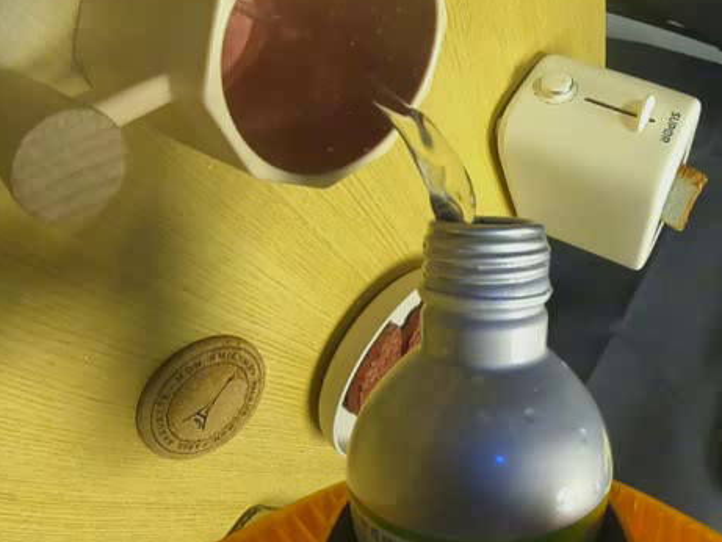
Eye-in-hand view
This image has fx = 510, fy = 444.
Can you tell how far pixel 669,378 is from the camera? 23.0 in.
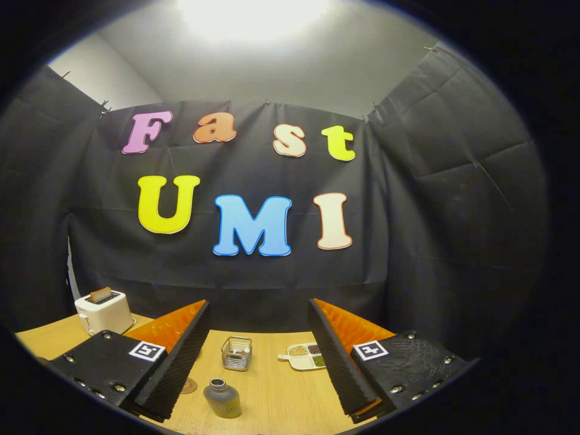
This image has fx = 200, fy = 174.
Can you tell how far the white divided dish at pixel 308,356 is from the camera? 18.0 in.
